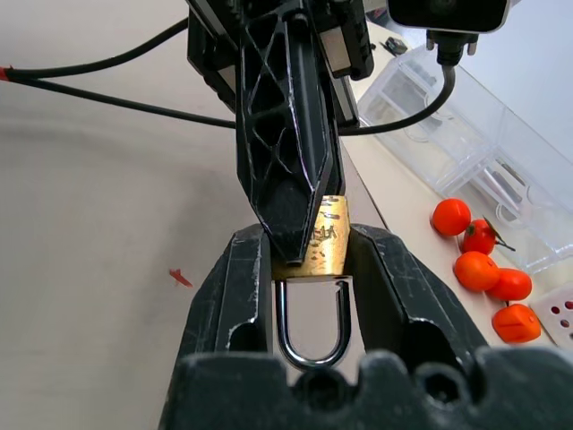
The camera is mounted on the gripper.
nearest pick (the surface at (15, 219), the surface at (14, 403)): the surface at (14, 403)
more remote of the surface at (329, 151) and the surface at (413, 218): the surface at (413, 218)
further back: the surface at (394, 15) or the surface at (154, 308): the surface at (154, 308)
the surface at (329, 151) ↔ the surface at (14, 403) distance: 168 mm
distance from camera to the surface at (160, 250): 222 mm
